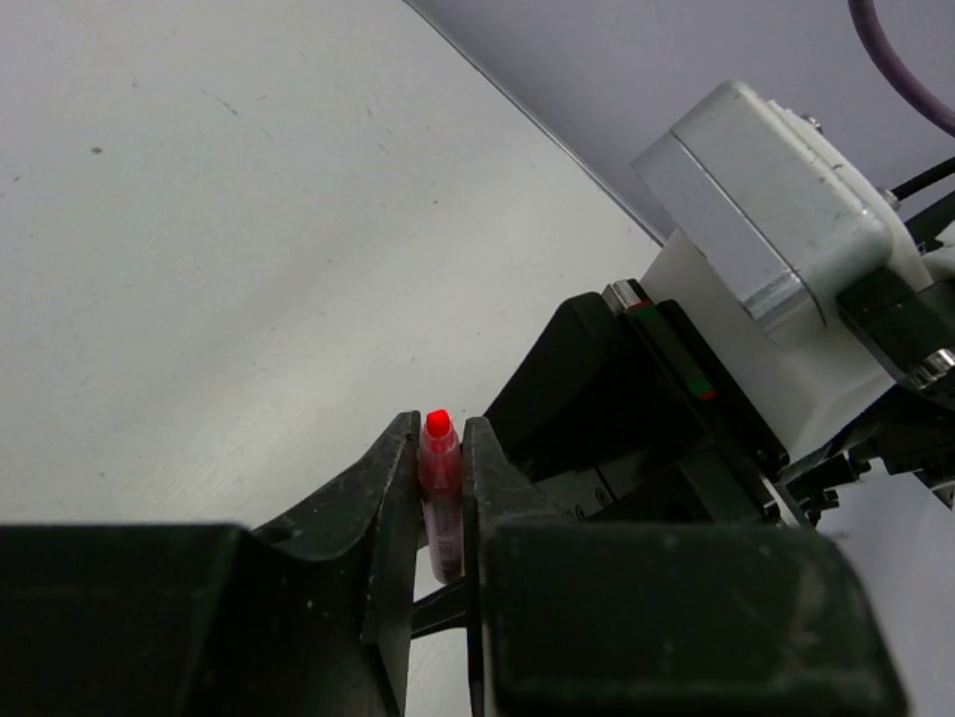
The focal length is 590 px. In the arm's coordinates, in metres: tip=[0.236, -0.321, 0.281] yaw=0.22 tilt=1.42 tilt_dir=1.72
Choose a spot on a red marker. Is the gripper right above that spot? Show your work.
Red marker: pixel (439, 466)
Going straight down, the gripper lands at: (273, 583)
Gap right in the image ≈ -0.006 m (measured in the arm's xy plane; from this camera angle, the point appears right of the landing spot)
Gap up in the image ≈ -0.015 m (measured in the arm's xy plane; from this camera angle, the point appears above the landing spot)
Image right, in the arm's axes = (cos(yaw), sin(yaw)) = (cos(0.22), sin(0.22)) = (0.976, 0.218)
Image up, in the arm's axes = (-sin(yaw), cos(yaw)) = (-0.218, 0.976)
Move = gap right × image right + gap up × image up = -0.006 × (0.976, 0.218) + (-0.015) × (-0.218, 0.976) = (-0.003, -0.016) m
New position = tip + move = (0.236, -0.321) + (-0.003, -0.016) = (0.233, -0.337) m
Distance to move = √((-0.003)² + (-0.016)²) = 0.016 m
Lined up (within 0.02 m)? 0.016 < 0.02, so yes
